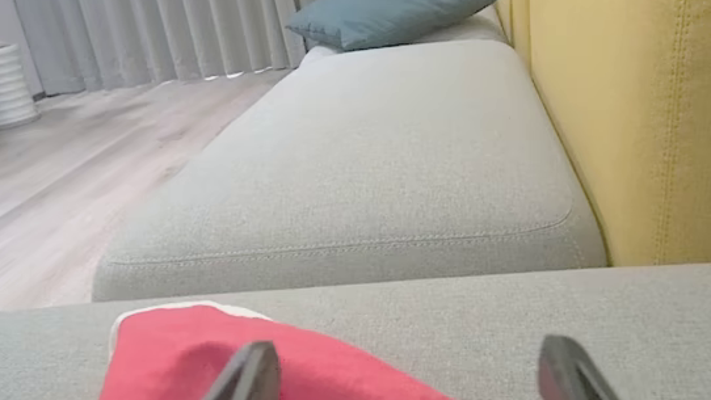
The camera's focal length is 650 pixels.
[request] Does the camera see the point at [539, 9] at a greater distance than the point at [152, 236]? Write 1 for yes and 0 for no.
[reply] 1
[request] Does the camera see the point at [63, 84] at a greater distance than the point at [181, 95]? Write 1 for yes and 0 for no.
[reply] 1
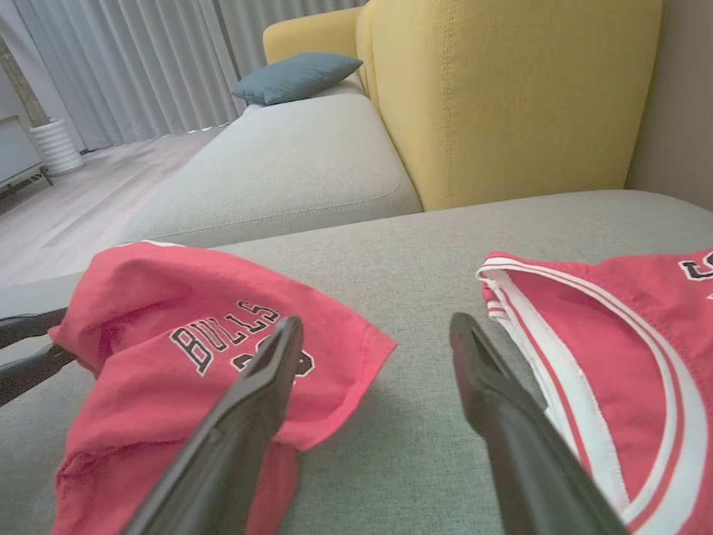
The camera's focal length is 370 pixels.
[request] Does the camera see the point at [386, 169] at a greater distance than the point at [659, 70]? Write 1 for yes and 0 for no.
[reply] 1
[request] Does the camera see the point at [336, 342] at a greater distance than the point at [82, 39]? Write 1 for yes and 0 for no.
[reply] 0
